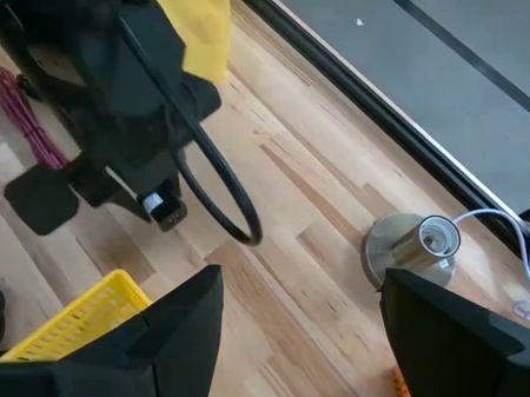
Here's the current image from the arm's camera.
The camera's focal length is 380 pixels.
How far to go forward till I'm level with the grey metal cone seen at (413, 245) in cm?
23.9
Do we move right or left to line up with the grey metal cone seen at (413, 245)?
right
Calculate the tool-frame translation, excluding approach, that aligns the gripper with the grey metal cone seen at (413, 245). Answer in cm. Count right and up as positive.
[12.8, -10.2]
